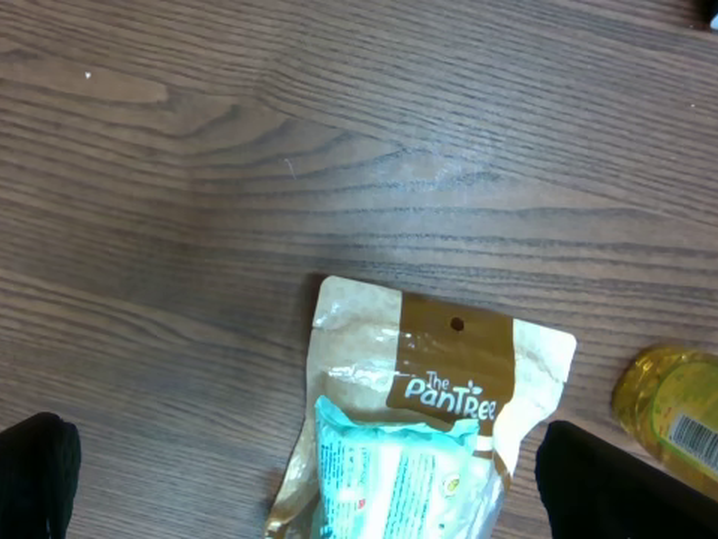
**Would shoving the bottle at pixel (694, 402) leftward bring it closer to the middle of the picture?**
yes

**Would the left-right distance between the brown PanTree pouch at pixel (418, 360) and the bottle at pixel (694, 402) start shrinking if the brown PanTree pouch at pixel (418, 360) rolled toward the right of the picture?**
yes

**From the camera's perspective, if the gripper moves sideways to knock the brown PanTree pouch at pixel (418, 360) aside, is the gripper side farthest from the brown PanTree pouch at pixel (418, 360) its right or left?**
left

